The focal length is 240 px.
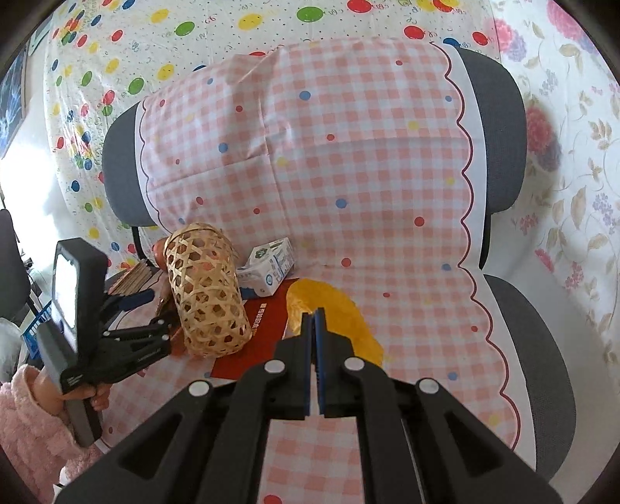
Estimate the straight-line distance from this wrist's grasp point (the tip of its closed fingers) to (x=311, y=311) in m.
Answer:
0.015

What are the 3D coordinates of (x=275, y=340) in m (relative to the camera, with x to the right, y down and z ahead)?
(-0.036, 0.085, 0.248)

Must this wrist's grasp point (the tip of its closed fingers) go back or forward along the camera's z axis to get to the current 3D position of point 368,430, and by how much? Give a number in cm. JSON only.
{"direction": "back", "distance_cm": 8.0}

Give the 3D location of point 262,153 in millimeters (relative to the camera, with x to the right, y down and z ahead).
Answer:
(-64, -149, 301)

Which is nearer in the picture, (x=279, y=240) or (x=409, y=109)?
(x=409, y=109)

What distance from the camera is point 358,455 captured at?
0.480 ft

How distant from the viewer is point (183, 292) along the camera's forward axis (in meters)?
0.201

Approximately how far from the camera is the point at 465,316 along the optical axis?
24.4 cm

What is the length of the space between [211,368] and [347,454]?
6.39 inches

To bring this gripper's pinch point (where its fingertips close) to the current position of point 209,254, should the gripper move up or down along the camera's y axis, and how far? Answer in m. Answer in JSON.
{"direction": "up", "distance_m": 0.044}

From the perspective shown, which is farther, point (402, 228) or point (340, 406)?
point (402, 228)

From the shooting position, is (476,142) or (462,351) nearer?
(462,351)

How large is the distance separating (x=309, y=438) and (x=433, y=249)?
0.985 ft

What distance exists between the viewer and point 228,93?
261 millimetres

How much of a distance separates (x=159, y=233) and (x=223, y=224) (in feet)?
1.270

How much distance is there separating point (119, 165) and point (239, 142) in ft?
1.033

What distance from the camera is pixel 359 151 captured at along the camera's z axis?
0.283 metres

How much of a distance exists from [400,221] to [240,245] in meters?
0.254

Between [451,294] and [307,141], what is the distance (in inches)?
11.04

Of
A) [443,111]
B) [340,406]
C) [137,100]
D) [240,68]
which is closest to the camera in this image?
[340,406]

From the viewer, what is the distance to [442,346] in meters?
0.221

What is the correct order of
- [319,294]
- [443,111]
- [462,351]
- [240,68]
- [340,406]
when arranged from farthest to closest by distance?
[240,68] > [443,111] > [462,351] > [319,294] > [340,406]

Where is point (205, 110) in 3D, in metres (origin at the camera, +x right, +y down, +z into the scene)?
(-0.154, -0.224, 0.279)

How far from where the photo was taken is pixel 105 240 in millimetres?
609

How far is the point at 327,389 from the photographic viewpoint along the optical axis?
71 millimetres

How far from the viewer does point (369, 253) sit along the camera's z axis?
1.173 feet

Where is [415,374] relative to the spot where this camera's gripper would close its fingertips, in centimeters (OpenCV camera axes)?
(10.5, 7.6, 7.2)
